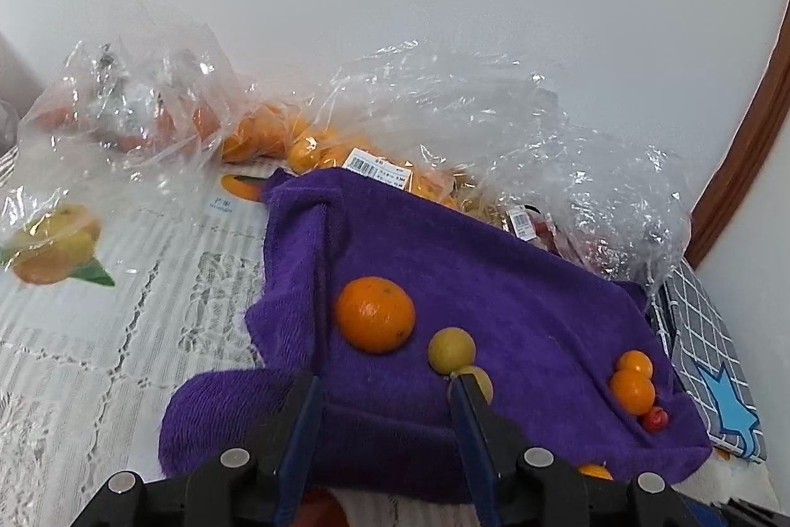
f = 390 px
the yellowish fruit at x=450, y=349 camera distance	203 millimeters
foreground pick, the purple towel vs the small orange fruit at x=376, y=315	the small orange fruit
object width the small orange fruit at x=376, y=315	41 millimeters
